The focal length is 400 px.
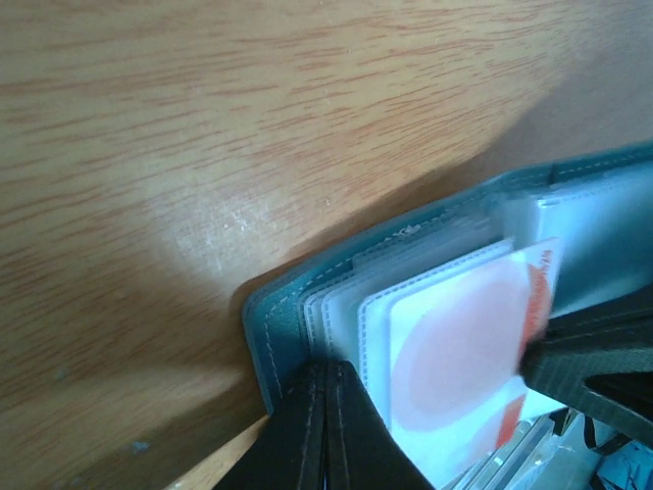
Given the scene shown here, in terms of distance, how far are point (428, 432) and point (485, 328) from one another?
0.033m

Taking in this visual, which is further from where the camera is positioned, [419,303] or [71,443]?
[419,303]

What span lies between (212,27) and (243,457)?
0.204 ft

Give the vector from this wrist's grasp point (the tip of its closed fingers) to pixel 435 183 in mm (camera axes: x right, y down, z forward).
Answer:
(30, -50, 13)

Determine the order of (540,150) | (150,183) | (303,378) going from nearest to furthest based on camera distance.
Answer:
1. (150,183)
2. (303,378)
3. (540,150)

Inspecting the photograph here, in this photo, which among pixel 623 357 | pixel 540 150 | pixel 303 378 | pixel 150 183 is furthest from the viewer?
pixel 540 150

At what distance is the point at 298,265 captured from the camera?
0.085 meters

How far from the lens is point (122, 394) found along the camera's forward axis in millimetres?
69

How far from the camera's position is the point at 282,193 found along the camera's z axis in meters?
0.077

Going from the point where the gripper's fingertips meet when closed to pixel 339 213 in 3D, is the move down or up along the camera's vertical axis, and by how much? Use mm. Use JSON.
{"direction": "up", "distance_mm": 40}

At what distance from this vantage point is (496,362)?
0.112 metres

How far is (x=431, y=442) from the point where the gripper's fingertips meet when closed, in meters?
0.042

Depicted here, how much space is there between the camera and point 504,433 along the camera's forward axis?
0.436 feet

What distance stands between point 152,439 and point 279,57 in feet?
0.242

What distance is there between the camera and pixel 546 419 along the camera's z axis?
291 millimetres

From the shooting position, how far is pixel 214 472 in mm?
90

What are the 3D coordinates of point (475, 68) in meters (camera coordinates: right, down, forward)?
(0.040, -0.045, 0.104)

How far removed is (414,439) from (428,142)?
79 mm

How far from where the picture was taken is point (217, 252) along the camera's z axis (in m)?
0.072

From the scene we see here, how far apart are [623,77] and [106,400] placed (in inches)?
8.85

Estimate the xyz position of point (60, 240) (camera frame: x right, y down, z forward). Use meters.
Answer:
(-0.036, 0.000, 0.055)

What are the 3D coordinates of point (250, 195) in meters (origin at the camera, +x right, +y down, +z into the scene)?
(-0.013, -0.008, 0.072)

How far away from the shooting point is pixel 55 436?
63 millimetres

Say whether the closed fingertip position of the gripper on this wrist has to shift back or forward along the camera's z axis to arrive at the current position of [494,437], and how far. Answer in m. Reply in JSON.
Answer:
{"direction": "forward", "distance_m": 0.035}

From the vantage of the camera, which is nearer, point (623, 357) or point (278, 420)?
point (278, 420)

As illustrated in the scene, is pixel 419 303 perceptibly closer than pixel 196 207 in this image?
No
